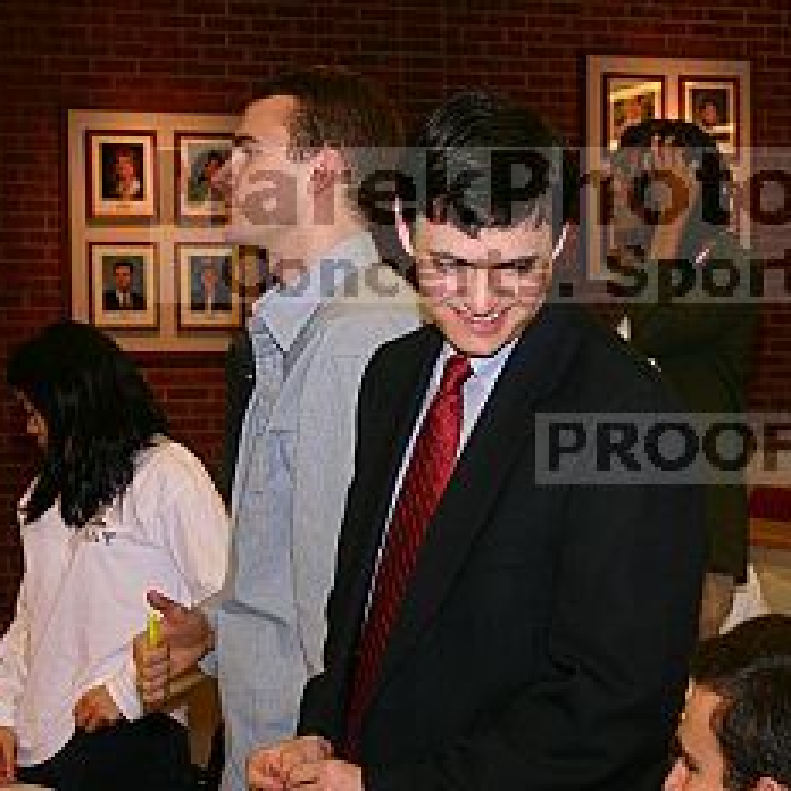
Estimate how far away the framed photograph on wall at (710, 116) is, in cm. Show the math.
Endpoints: (726, 78), (726, 153)
Actual size ≈ 35.0 cm
Apparent size = 153 − 78 = 75 px
Focal length ≈ 2490 px
Distance from the camera = focal length × actual size ÷ apparent size = 2490 × 35.0 ÷ 75 = 1162.0 cm
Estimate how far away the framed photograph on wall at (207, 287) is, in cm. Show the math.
Endpoints: (207, 244), (207, 329)
Actual size ≈ 35.8 cm
Apparent size = 329 − 244 = 85 px
Distance from the camera = focal length × actual size ÷ apparent size = 2490 × 35.8 ÷ 85 = 1048.7 cm
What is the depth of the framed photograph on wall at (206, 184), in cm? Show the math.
Endpoints: (204, 135), (198, 221)
Actual size ≈ 36.4 cm
Apparent size = √((204 − 198)² + (221 − 135)²) = 86 px
Distance from the camera = focal length × actual size ÷ apparent size = 2490 × 36.4 ÷ 86 = 1053.9 cm
